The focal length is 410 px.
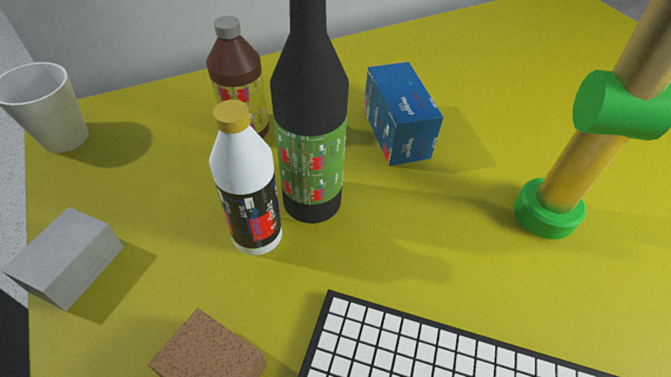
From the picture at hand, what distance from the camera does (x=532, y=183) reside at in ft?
1.72

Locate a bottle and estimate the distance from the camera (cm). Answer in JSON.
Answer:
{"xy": [245, 180], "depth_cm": 38.3}

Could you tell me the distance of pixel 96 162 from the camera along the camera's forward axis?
57.1 cm

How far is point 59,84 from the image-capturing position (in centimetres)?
57.1

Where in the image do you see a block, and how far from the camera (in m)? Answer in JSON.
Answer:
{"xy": [64, 258], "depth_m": 0.423}

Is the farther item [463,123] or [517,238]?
[463,123]

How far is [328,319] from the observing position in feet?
1.39

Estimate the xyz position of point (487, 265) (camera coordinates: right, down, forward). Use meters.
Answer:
(0.180, 0.091, 0.487)

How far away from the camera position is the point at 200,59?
0.97 metres

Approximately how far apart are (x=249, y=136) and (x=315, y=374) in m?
0.23

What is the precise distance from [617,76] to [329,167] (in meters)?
0.28

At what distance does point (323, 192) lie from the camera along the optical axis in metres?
0.47

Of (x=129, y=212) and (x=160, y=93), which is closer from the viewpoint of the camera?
(x=129, y=212)

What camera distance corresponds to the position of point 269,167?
1.307ft

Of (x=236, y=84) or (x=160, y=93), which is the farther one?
(x=160, y=93)

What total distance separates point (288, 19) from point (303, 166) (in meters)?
0.69

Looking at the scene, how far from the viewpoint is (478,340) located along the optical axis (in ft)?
1.37

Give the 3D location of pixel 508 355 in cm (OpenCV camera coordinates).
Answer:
(16.9, 16.4, 40.5)

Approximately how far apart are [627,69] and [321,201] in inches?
12.69

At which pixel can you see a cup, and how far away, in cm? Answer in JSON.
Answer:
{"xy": [46, 113], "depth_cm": 52.2}
